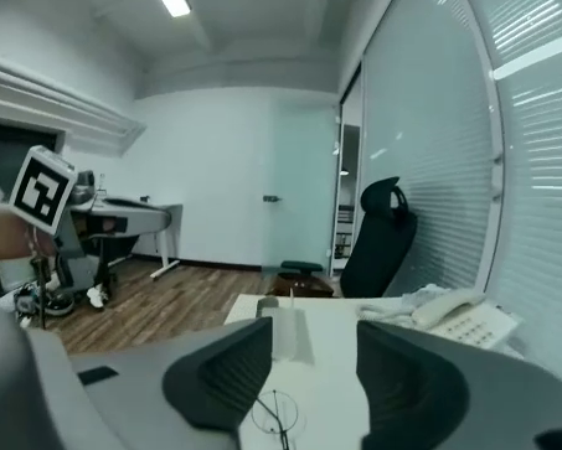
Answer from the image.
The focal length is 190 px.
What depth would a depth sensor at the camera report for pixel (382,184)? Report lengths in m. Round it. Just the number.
0.7
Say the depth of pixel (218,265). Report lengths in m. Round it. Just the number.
2.6
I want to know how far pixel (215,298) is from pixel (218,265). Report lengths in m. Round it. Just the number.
0.8
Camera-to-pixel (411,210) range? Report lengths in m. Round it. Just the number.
0.7
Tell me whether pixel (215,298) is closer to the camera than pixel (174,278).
Yes.
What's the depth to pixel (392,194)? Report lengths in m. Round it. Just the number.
0.8
